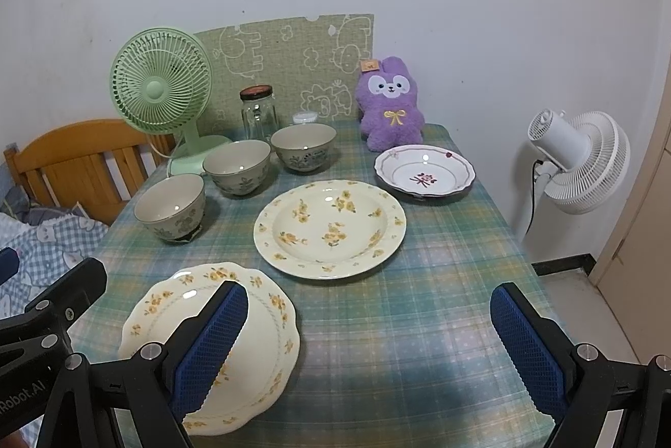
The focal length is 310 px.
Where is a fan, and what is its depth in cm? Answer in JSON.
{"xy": [160, 72], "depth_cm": 43.4}
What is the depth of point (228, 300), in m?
0.095
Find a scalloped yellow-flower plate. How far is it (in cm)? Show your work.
Position in the image: (332, 229)
Endpoints: (254, 229), (405, 229)
Apparent size = 405 - 254 = 151 px
Real size ≈ 20.4 cm
Depth = focal length * real size / apparent size = 310 * 20.4 / 151 = 41.9 cm
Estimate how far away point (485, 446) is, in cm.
20.3
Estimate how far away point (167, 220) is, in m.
0.366
